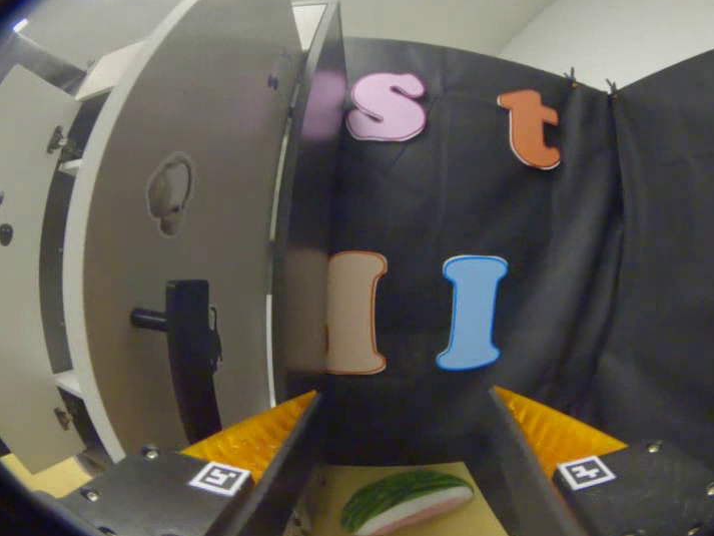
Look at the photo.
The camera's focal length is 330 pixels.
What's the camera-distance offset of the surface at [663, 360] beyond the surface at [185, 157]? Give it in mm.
roughly 286 millimeters

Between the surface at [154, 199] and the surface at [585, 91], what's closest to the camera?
the surface at [154, 199]

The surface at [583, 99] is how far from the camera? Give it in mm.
roughly 672 millimeters

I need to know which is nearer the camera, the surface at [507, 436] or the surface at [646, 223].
the surface at [507, 436]

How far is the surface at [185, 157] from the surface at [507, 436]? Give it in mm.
roughly 247 millimeters

